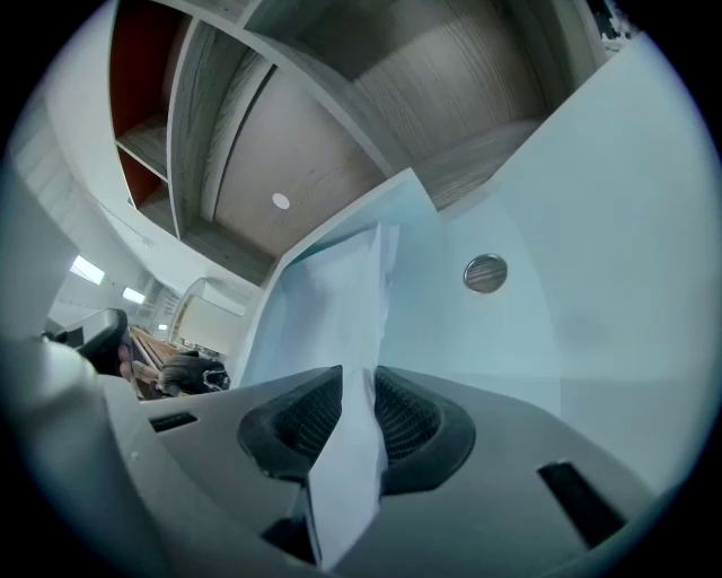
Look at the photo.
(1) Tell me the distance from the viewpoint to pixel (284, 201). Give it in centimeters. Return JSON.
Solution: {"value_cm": 38}
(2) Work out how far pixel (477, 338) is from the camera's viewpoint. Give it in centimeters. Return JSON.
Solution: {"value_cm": 8}
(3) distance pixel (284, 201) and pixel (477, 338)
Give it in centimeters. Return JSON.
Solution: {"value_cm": 46}
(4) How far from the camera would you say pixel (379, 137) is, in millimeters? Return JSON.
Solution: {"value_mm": 158}
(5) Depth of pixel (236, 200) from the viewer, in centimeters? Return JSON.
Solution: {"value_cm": 39}
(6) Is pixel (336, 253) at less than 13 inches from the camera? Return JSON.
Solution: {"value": true}
